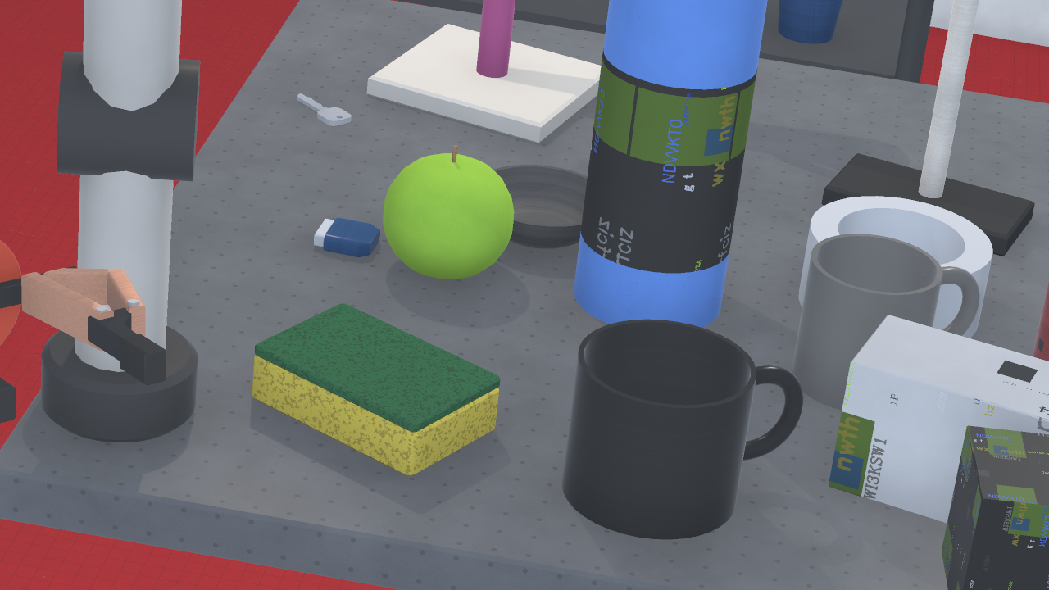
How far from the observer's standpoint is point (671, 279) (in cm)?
159.3

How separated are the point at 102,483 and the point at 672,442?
0.949 ft

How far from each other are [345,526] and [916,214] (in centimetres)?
46.4

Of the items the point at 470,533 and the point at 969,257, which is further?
the point at 969,257

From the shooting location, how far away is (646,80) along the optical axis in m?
1.541

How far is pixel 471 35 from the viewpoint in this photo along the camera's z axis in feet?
6.366

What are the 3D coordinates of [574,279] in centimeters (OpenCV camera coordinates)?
(3.0, -1.0, 166.0)

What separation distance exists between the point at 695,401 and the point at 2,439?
5.050 ft

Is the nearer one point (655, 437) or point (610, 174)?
point (655, 437)

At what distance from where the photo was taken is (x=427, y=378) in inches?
57.79

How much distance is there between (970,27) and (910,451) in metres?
0.381

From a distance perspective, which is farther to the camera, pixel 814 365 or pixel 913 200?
pixel 913 200

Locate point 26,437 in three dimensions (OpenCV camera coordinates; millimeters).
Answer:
(-258, 74, 1438)

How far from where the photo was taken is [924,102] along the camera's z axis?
6.414ft

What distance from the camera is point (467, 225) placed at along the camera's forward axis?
1601mm

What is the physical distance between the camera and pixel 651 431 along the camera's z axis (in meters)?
1.384

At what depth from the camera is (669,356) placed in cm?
146.4
